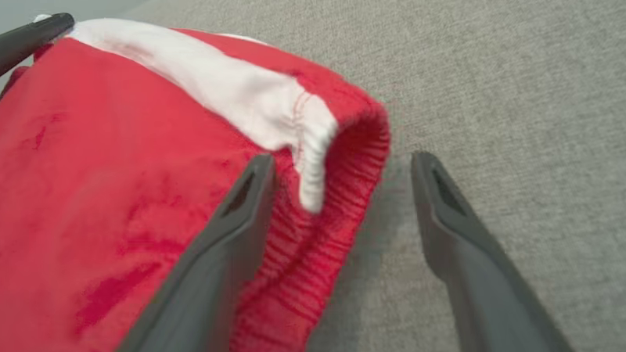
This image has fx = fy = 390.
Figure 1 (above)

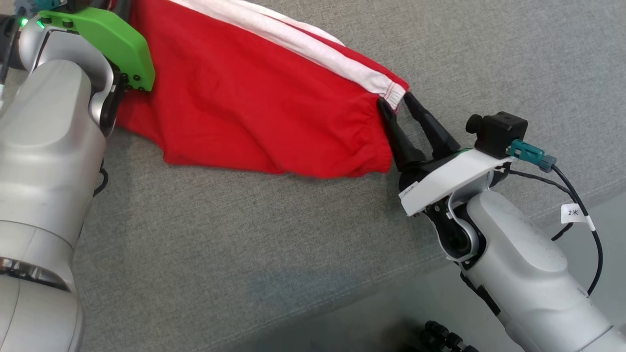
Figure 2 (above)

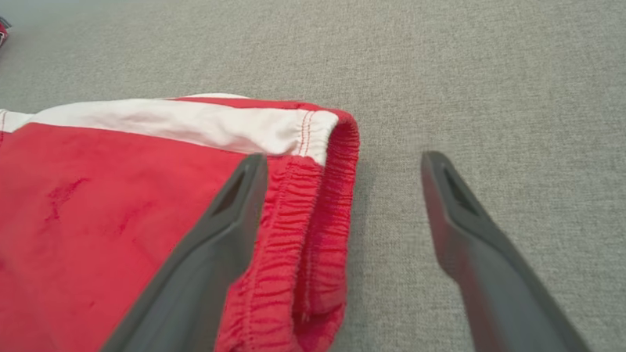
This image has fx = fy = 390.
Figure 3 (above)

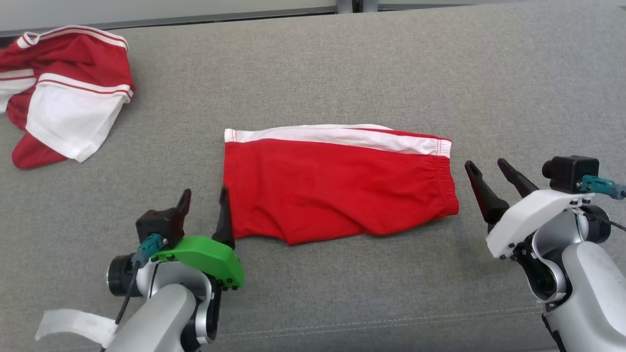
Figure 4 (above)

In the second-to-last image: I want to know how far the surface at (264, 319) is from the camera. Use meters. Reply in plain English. The estimated depth of the surface at (264, 319) from the camera is 0.138 metres.
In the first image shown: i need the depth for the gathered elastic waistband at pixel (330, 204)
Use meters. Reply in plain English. The range from the camera to the gathered elastic waistband at pixel (330, 204) is 0.111 metres.
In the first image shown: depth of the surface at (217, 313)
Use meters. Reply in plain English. Along the camera's viewing axis, the surface at (217, 313) is 0.074 metres out.
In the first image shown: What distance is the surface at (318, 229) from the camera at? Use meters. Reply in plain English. Measured from the camera, the surface at (318, 229) is 0.110 metres away.
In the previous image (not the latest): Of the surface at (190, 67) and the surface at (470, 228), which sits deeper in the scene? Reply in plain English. Given the surface at (190, 67) and the surface at (470, 228), the farther one from the lens is the surface at (190, 67).
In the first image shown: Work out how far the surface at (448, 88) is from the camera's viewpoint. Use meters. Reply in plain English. The camera's distance to the surface at (448, 88) comes out to 0.127 metres.
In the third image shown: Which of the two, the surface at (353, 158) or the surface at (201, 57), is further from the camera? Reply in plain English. Looking at the surface at (353, 158) and the surface at (201, 57), the one further back is the surface at (201, 57).
